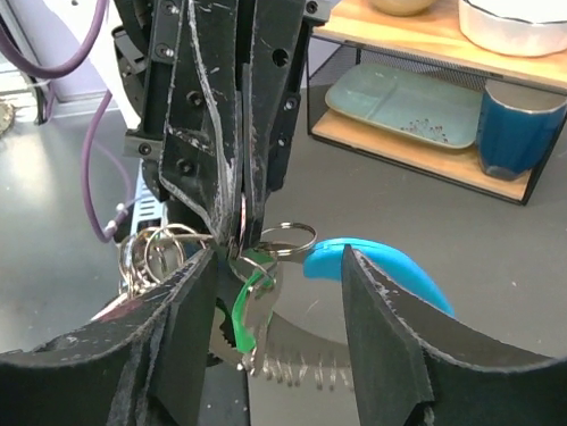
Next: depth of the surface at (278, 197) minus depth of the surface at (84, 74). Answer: about -144mm
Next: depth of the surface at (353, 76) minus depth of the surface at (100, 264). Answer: about 145mm
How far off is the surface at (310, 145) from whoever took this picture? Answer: about 629mm
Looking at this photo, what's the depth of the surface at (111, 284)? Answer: about 500mm
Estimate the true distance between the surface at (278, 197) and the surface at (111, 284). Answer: about 222mm
